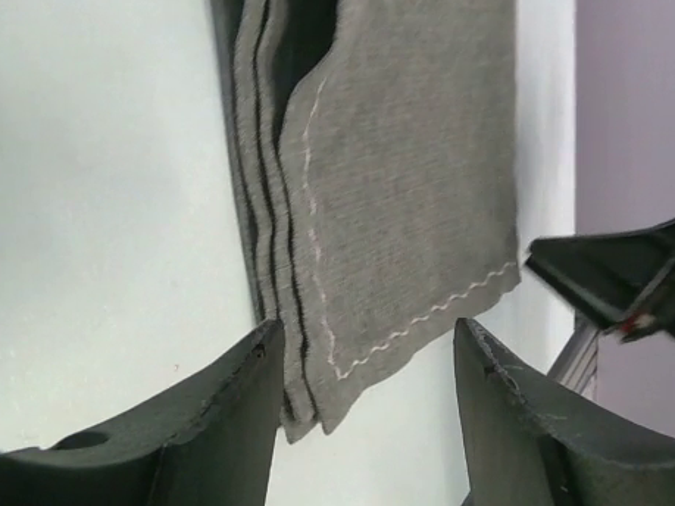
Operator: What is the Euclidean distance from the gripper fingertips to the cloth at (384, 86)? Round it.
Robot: about 18 cm
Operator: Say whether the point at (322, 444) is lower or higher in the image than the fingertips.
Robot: lower
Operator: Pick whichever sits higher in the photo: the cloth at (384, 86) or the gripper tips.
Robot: the cloth at (384, 86)
